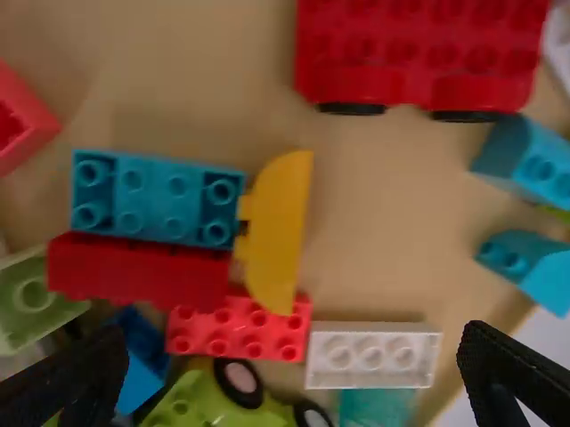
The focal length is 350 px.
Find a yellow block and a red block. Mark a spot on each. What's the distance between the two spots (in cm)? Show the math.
Yellow block: at (273, 208), depth: about 13.0 cm
Red block: at (242, 331), depth: about 16.1 cm
Gap in the image plane: about 5.9 cm
Depth gap = 16.1 - 13.0 = 3.1 cm
Straight-line distance = sqrt(gap in the image plane^2 + depth gap^2) = sqrt(5.9^2 + 3.1^2) = 6.7 cm
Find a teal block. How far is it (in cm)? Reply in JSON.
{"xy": [527, 258], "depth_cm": 15.1}
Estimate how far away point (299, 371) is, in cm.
18.4
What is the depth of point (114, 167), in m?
0.135
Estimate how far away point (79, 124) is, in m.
0.146
